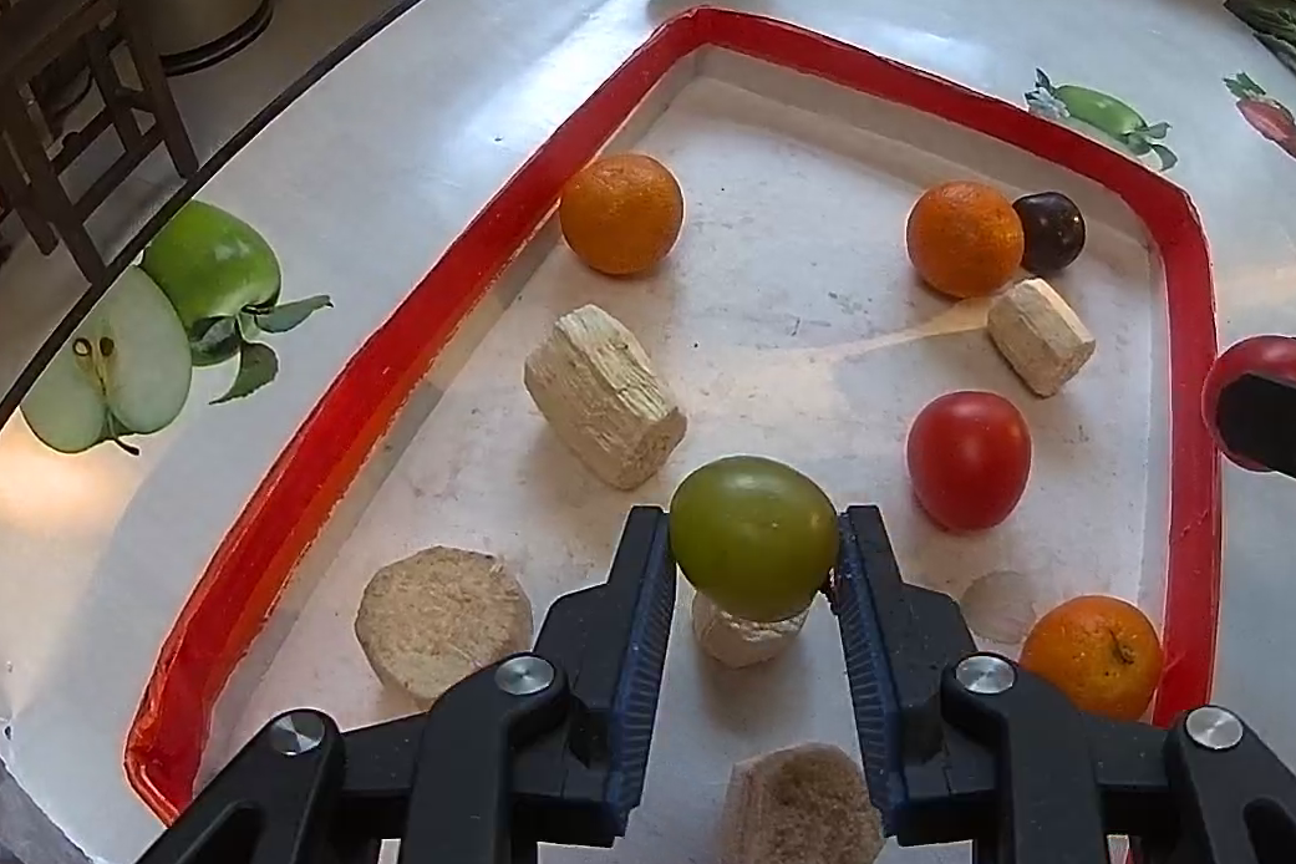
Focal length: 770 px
In this photo, which way should my eyes move to go from the green tomato located at column 753, row 530 to the dark plum, right or left? Right.
Held up as a printed transparency and seen from its reverse side, which side of the green tomato located at column 753, row 530 would the dark plum be on, right or left? Left.
If you cropped rows off the top of the photo one at a time, which of the green tomato located at column 753, row 530 or the dark plum would disappear first? The dark plum.
If a torch held at the camera lights two identical objects, which ends up lit more weakly, the green tomato located at column 753, row 530 or the dark plum? The dark plum.
If this scene were split into depth-ordered layers for compositing, would the layer for the green tomato located at column 753, row 530 sit below the layer for the dark plum? No.
